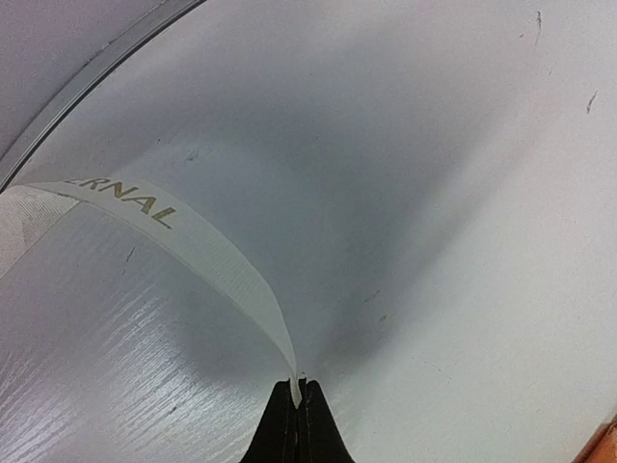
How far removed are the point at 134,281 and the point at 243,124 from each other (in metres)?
0.07

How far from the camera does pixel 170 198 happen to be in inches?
4.09

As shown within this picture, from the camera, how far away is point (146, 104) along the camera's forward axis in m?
0.10

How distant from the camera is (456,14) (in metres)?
0.12

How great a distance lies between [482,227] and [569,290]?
0.286 ft

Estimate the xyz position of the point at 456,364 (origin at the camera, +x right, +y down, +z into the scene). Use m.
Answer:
(0.073, 0.064, 0.132)

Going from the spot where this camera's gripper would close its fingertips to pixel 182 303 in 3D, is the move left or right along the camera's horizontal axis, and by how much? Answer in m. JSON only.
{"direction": "left", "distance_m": 0.042}

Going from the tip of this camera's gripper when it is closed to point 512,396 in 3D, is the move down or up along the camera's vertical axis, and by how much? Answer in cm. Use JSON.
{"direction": "down", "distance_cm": 4.6}

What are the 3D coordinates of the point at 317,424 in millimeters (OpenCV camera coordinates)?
(4, 47, 67)

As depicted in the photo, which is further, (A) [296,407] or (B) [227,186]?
(B) [227,186]

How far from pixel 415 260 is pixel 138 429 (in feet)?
0.45

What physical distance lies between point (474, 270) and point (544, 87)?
0.356 ft

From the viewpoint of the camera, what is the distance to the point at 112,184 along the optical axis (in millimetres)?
101

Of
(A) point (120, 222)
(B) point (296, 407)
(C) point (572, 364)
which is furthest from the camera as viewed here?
(C) point (572, 364)

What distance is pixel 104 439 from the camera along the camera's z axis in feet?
0.35

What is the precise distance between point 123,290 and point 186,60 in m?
0.09

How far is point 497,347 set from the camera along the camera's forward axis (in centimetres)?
13.6

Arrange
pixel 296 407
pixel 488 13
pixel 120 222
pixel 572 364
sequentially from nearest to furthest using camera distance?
pixel 296 407 < pixel 120 222 < pixel 488 13 < pixel 572 364

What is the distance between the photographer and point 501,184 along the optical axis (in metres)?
0.13

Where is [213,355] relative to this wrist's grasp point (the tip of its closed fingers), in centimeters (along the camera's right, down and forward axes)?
(-3.3, -0.4, 1.9)

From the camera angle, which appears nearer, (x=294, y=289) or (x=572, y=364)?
(x=294, y=289)

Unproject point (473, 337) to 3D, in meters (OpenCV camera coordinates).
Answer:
(0.081, 0.052, 0.132)

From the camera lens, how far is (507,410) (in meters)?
0.14

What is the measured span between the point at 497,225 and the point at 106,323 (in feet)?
0.55

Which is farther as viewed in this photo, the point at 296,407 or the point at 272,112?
the point at 272,112

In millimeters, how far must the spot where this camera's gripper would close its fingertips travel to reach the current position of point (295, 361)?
24

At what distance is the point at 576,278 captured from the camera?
145mm
